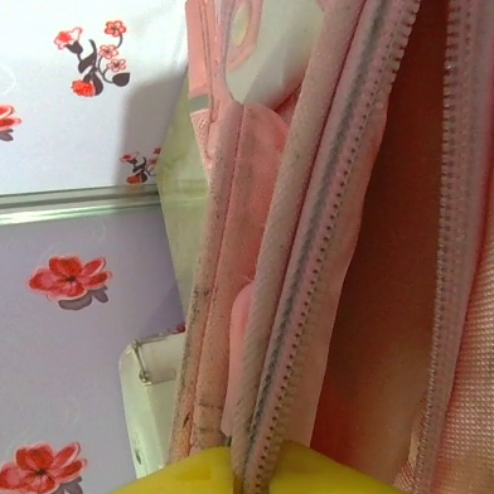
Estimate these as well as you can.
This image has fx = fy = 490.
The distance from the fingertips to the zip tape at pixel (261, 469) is 17 mm.
